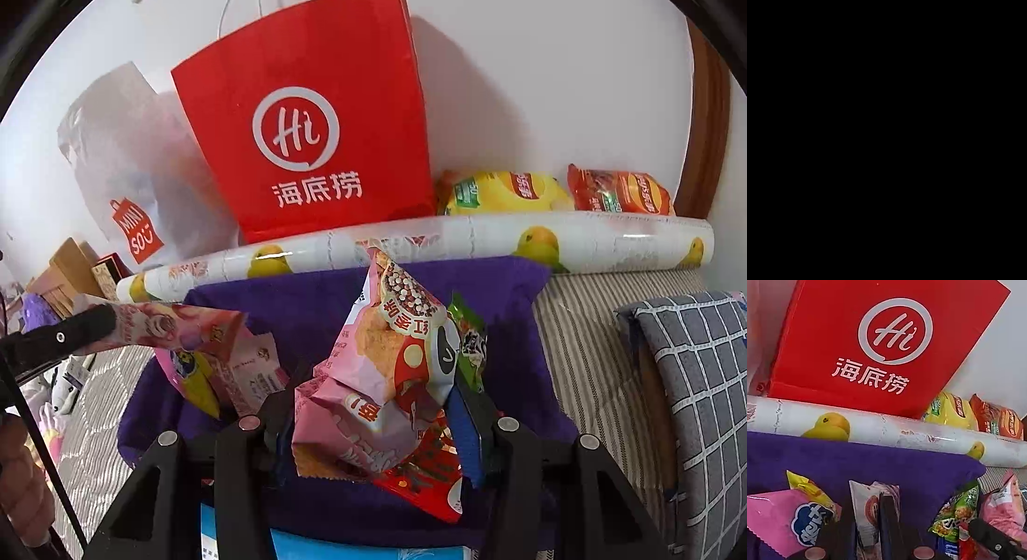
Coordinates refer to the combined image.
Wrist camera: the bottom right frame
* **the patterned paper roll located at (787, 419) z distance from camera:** 9.7in
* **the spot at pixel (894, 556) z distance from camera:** 3.0in
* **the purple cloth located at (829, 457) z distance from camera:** 10.8in
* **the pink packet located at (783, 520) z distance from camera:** 6.4in
